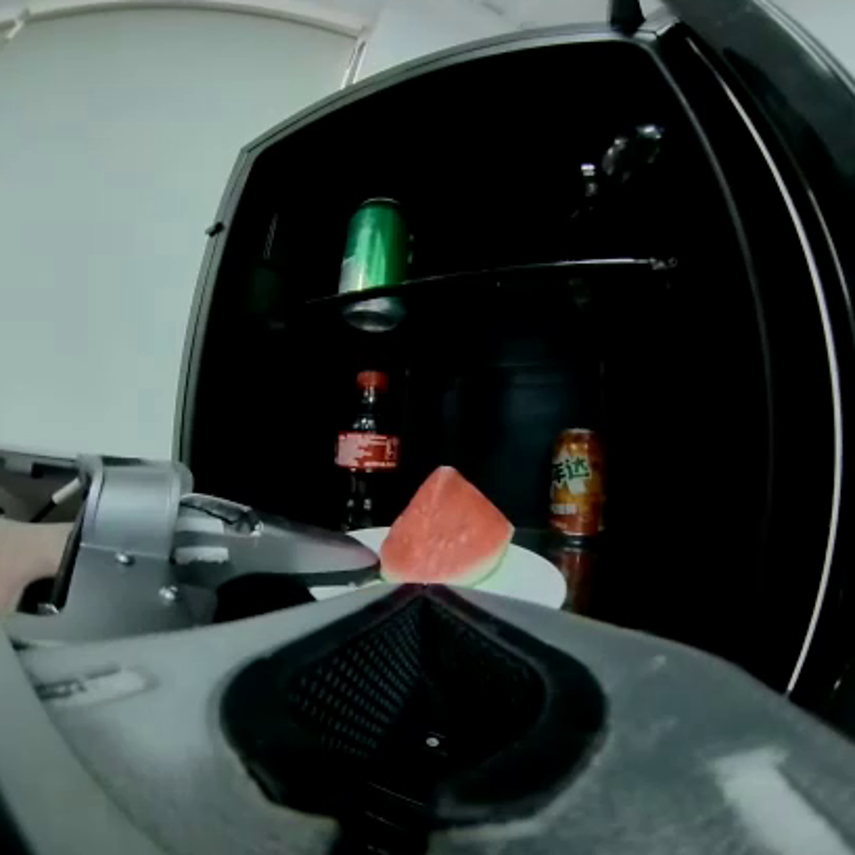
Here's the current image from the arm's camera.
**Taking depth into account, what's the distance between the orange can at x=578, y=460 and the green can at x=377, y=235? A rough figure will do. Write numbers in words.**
twenty-eight centimetres

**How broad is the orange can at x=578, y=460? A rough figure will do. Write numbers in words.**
five centimetres

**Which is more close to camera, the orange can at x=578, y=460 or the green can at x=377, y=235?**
the green can

